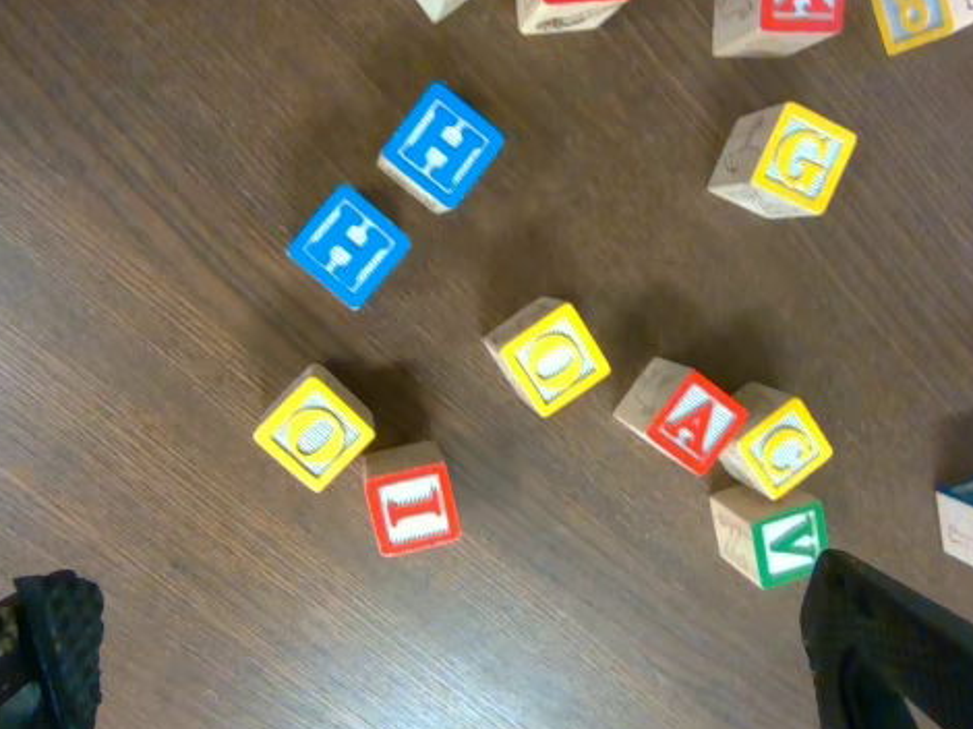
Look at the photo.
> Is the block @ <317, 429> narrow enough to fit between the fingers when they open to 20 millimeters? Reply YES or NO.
NO
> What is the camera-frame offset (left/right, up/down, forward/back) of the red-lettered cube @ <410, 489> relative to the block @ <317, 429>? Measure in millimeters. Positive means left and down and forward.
(-32, 22, 7)
